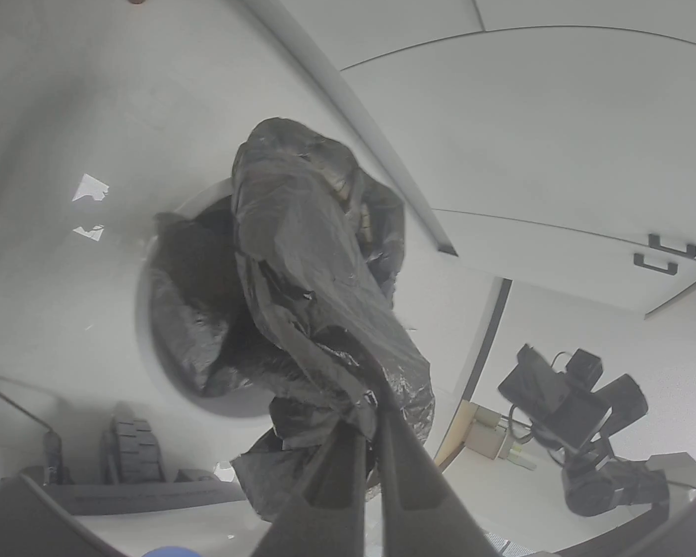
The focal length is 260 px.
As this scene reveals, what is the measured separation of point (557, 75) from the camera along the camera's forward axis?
0.173 m

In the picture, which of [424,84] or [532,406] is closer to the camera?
[532,406]

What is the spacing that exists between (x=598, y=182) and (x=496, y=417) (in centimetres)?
411.7

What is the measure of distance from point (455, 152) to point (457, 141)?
1.12 inches

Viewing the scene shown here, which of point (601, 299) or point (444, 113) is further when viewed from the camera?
point (601, 299)

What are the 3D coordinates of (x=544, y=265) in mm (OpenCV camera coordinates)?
(534, -35, 584)

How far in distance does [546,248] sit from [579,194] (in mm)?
231

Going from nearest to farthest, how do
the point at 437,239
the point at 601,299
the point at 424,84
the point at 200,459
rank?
the point at 424,84, the point at 200,459, the point at 601,299, the point at 437,239

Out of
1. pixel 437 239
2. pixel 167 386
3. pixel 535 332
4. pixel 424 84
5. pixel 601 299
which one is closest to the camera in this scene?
pixel 167 386

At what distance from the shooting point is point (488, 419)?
328.9 centimetres

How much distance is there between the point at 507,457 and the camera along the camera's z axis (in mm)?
2979

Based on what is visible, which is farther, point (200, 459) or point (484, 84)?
point (200, 459)

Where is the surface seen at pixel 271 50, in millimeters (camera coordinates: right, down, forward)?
(-136, -376, 333)

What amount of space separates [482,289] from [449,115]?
1.633 metres

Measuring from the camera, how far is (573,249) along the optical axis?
17.58 inches

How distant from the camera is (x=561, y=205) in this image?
1.164 ft

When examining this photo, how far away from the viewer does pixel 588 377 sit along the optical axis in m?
0.173

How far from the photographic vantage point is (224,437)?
0.447m

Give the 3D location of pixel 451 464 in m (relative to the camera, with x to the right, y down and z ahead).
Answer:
(1.217, 2.281, 2.555)

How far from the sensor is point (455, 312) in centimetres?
130.4

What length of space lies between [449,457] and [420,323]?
2.889 metres

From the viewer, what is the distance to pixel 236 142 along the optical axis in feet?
1.158

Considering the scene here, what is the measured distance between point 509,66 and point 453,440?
3424 millimetres
